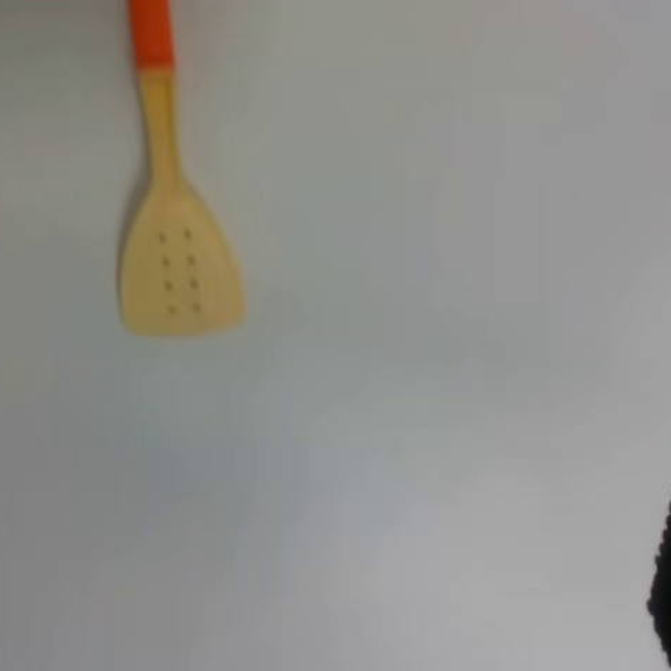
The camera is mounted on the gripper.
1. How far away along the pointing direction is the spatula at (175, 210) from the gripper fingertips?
22.0 centimeters
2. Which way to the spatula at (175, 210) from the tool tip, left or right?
left
